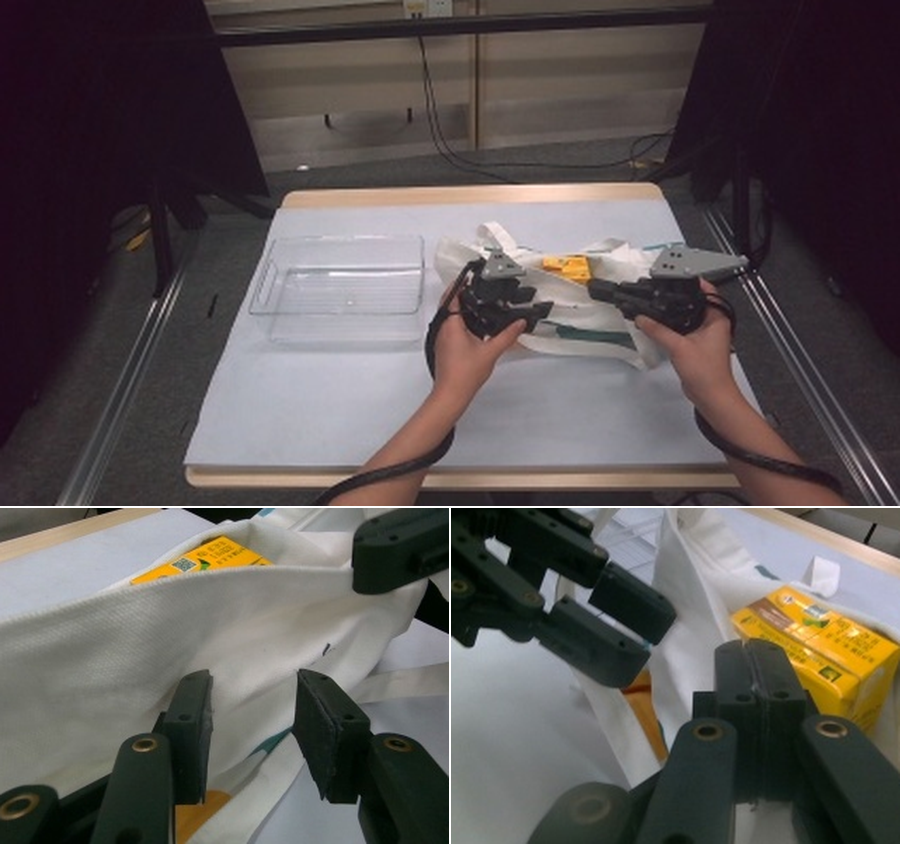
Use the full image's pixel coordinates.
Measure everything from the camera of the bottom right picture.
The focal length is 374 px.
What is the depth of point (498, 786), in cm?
23.2
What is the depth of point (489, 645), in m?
0.33
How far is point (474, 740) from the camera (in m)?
0.26
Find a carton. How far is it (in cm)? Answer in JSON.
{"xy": [830, 656], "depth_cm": 14.5}
